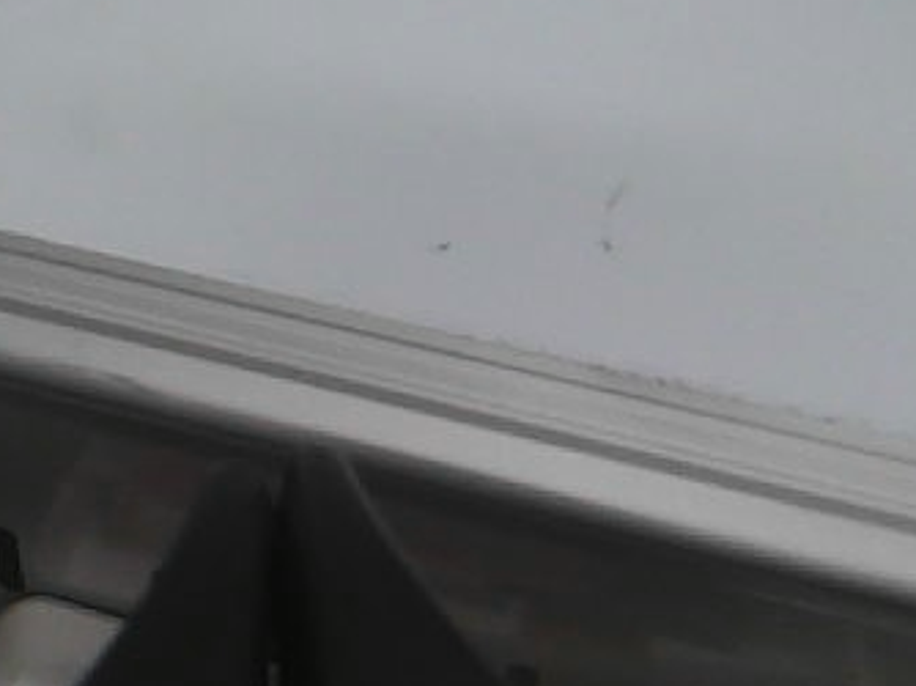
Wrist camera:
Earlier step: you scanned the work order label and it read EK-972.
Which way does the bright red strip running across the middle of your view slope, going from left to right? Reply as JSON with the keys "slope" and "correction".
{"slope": "downward", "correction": "the strip is pale grey or white, not bright red"}
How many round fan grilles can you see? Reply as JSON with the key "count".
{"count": 0}
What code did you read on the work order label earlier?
The work order label read EK-972.
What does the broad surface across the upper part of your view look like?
It is a plain, pale grey surface with a few small dark marks on it.
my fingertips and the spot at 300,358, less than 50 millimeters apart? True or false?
False.
